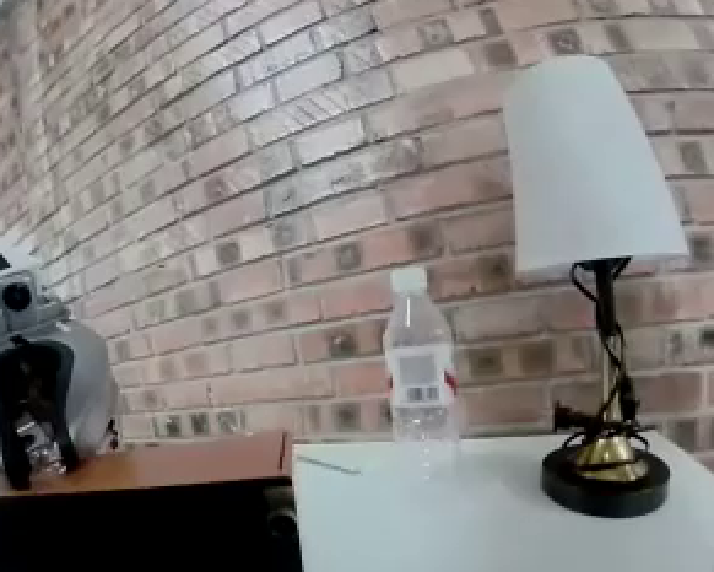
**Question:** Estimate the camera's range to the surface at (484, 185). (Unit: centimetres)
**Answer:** 52.7 cm, roughly.

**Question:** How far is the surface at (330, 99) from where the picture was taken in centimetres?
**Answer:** Close to 57.7 cm.

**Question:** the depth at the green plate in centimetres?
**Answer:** I can't answer that: there isn't a green plate in the photo.

